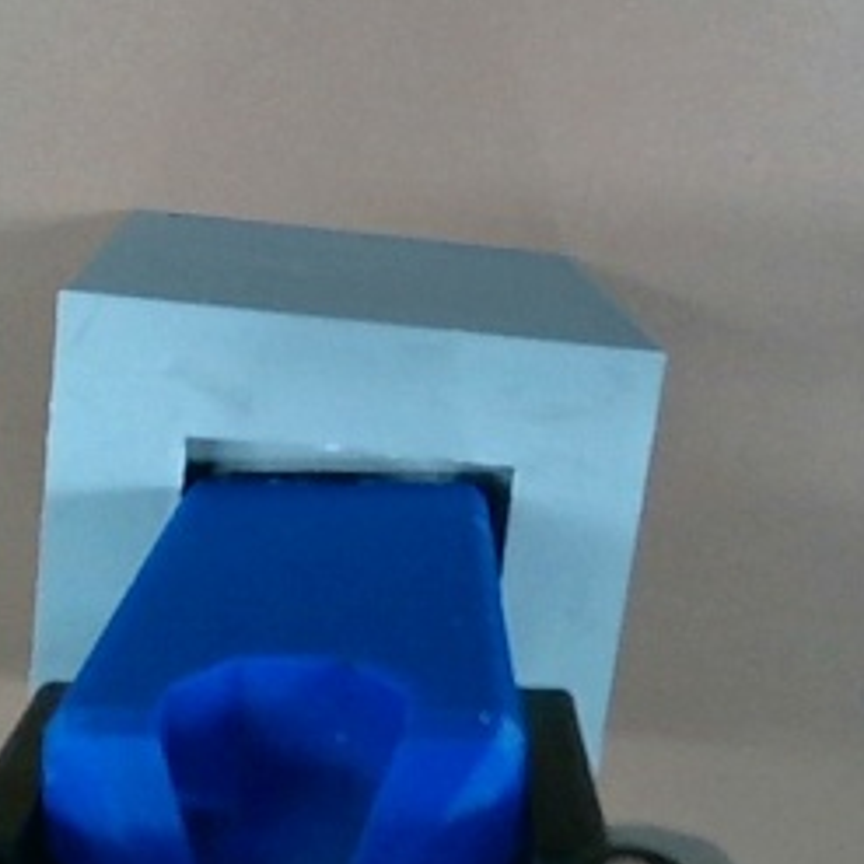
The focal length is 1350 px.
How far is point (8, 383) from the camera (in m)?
0.28
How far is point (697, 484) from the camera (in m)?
0.29
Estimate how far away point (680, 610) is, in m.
0.30
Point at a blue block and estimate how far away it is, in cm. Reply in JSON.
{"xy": [288, 736], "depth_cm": 14.0}
